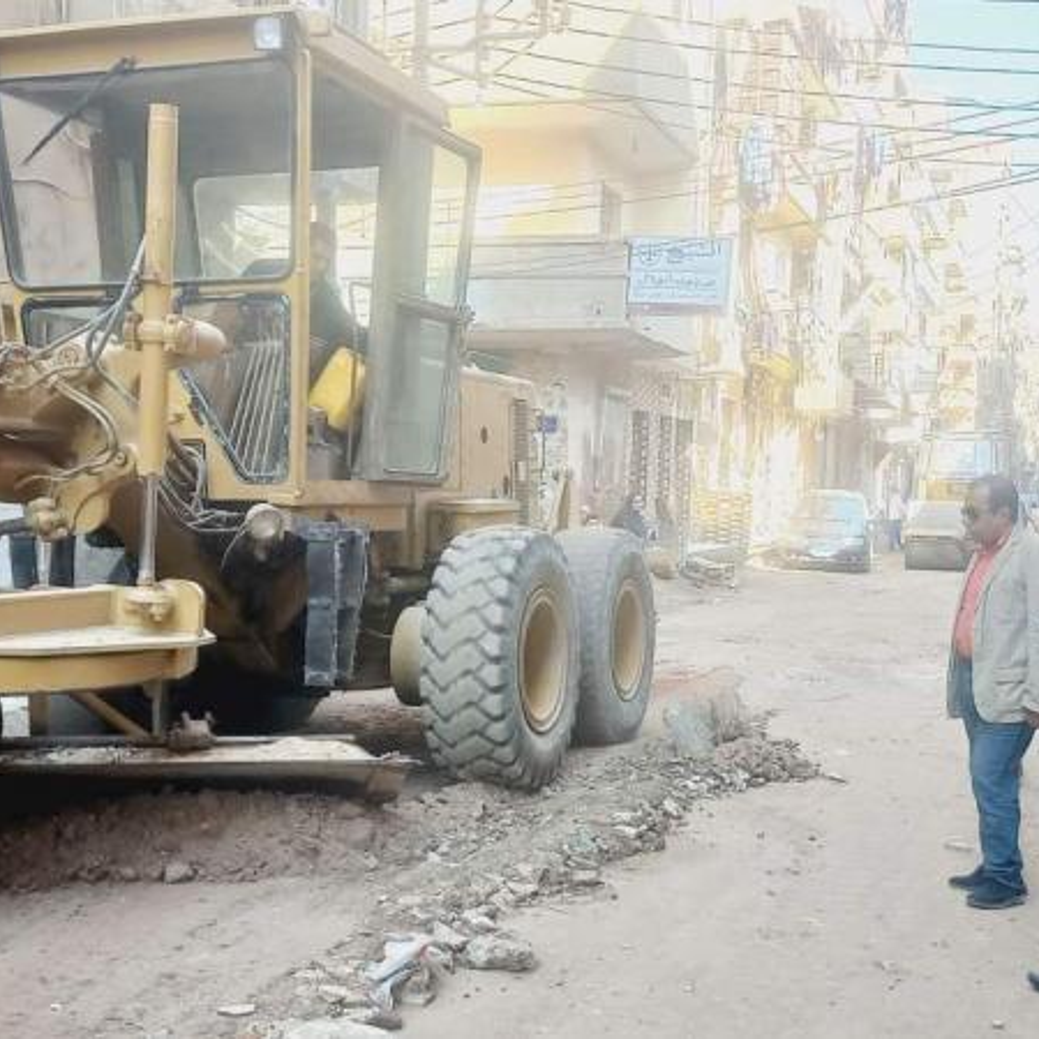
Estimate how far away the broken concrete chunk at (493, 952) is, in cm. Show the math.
Endpoints: (458, 955), (537, 960)
Physical span ≈ 23.6 cm
Apparent span = √((537 - 458)² + (960 - 955)²) = 79 px
Focal length ≈ 1450 px
Depth = focal length · physical span / apparent span = 1450 · 23.6 / 79 = 433.2 cm
